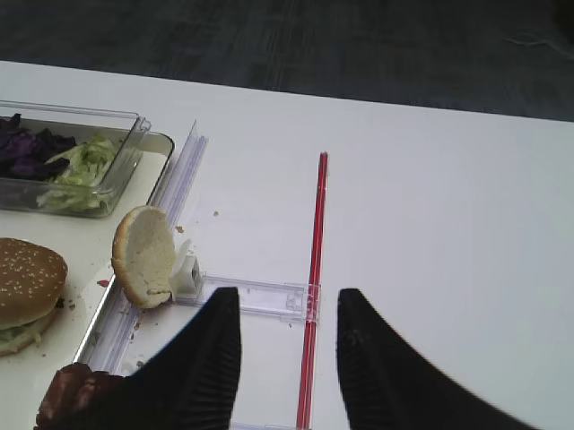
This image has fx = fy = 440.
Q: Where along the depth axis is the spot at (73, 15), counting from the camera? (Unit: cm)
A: 193.6 cm
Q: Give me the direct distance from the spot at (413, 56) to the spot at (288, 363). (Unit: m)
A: 1.939 m
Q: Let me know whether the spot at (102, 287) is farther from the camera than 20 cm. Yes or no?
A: yes
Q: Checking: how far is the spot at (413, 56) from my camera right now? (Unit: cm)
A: 185.2 cm
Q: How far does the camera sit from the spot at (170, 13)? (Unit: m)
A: 2.008 m
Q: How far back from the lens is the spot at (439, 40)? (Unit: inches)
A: 77.8 in
